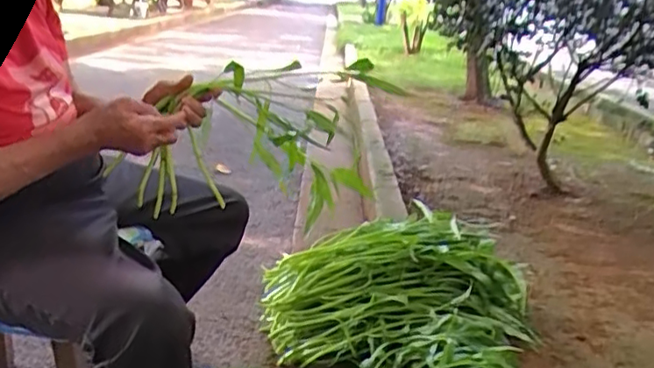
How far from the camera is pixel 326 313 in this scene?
1.212 m

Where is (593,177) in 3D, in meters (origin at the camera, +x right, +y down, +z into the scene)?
(0.935, -0.023, 2.103)

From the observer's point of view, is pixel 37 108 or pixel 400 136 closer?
pixel 37 108

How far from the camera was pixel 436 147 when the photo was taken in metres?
2.453

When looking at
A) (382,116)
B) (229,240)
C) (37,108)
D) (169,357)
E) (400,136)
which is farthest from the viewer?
(382,116)

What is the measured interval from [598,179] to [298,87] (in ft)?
5.121

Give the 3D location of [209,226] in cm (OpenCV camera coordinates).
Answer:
(-21.3, 7.8, 109.1)

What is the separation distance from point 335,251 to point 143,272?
61.3cm

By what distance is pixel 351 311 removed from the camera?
3.919ft

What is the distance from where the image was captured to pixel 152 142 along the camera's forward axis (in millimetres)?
764

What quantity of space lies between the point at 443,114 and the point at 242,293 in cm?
157.1

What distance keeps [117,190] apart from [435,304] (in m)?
0.628

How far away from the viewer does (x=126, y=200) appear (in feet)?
3.238

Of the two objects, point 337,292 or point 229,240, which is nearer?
point 229,240

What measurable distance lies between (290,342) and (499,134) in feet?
4.788

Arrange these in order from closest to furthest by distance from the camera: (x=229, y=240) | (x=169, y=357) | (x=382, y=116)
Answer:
(x=169, y=357)
(x=229, y=240)
(x=382, y=116)

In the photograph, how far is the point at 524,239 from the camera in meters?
1.772

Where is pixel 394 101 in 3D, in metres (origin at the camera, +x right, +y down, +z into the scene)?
(0.334, -0.407, 2.940)

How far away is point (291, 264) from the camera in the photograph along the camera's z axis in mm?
1278

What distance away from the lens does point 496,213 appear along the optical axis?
6.291ft

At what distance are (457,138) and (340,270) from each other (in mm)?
1492

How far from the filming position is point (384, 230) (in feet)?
4.219

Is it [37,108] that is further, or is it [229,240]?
[229,240]
